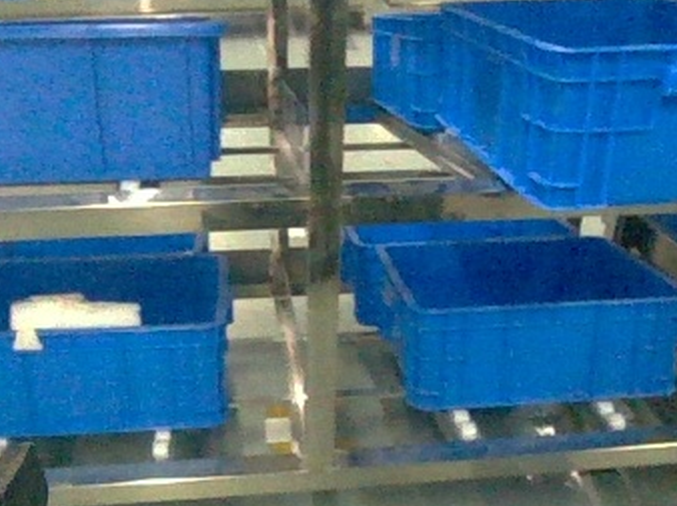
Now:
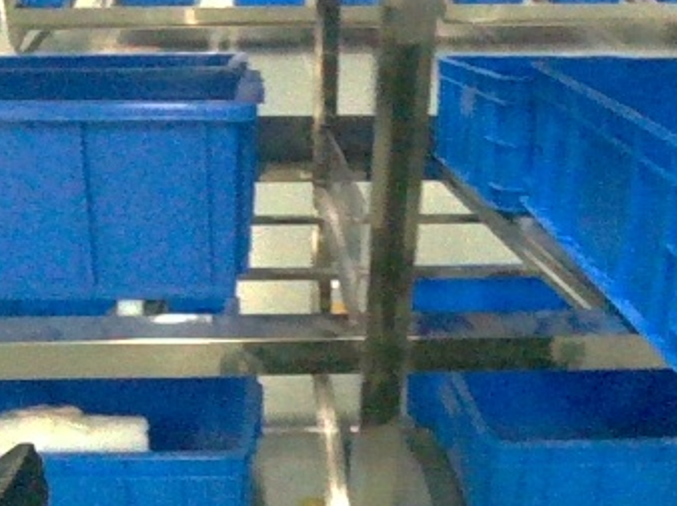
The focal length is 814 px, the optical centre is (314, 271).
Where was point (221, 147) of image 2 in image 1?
[197, 57]
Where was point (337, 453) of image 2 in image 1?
[297, 354]
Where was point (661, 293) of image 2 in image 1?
[522, 151]
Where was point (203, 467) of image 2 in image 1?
[186, 336]
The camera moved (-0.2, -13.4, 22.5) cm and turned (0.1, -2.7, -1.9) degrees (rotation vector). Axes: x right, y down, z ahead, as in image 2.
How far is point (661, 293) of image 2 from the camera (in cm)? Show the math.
Match in image 1: (522, 151)
Lens distortion: small
Without the rotation = (522, 151) rotated by (-0.1, 2.7, 1.9) degrees = (567, 159)
Parallax in y = 159 - 293 = -134 px
Pixels from centre = 159 - 271 = -112 px
Depth = (focal length * move down - pixels from centre * move ahead) / parallax = (814 * (-13.4) - (-112) * 22.5) / (-134) = (-10907.6 - (-2520)) / (-134) = -8387.6 / (-134) = 62.6 cm
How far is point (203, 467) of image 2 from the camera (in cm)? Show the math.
Match in image 1: (186, 336)
Lens distortion: small
Without the rotation = (186, 336) rotated by (-0.1, 2.7, 1.9) degrees = (223, 333)
Parallax in y = 333 - 467 = -134 px
Pixels from centre = 333 - 271 = 62 px
Depth = (focal length * move down - pixels from centre * move ahead) / parallax = (814 * (-13.4) - 62 * 22.5) / (-134) = (-10907.6 - 1395) / (-134) = -12302.6 / (-134) = 91.8 cm
